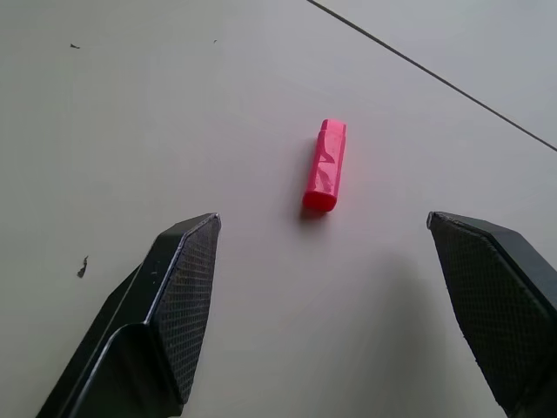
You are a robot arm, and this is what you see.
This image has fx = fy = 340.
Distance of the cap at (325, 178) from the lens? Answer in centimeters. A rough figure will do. 11
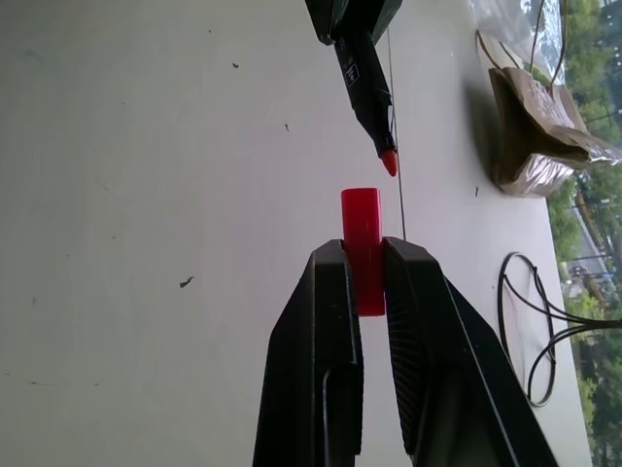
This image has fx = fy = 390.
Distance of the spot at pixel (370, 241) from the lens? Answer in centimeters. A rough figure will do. 10
